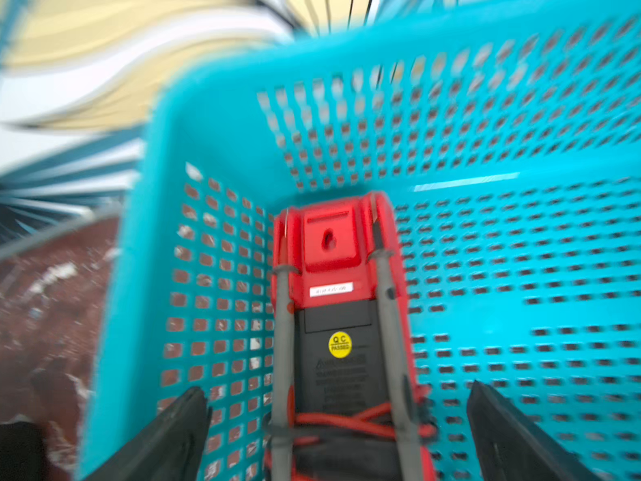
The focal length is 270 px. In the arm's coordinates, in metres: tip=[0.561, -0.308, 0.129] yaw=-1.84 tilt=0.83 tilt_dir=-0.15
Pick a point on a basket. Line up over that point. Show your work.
Basket: at (532, 122)
Where the gripper would land: (350, 382)
Gap right in the image ≈ 0.118 m
Gap up in the image ≈ 0.138 m
Image right, in the arm's axes = (cos(yaw), sin(yaw)) = (cos(-1.84), sin(-1.84)) = (-0.266, -0.964)
Image up, in the arm's axes = (-sin(yaw), cos(yaw)) = (0.964, -0.266)
Move = gap right × image right + gap up × image up = 0.118 × (-0.266, -0.964) + 0.138 × (0.964, -0.266) = (0.102, -0.150) m
Goal = tip + move = (0.561, -0.308) + (0.102, -0.150) = (0.663, -0.458) m
Distance to move = √(0.102² + (-0.150)²) = 0.181 m
Lined up before the move (within 0.02 m)? 0.181 ≥ 0.02, so no
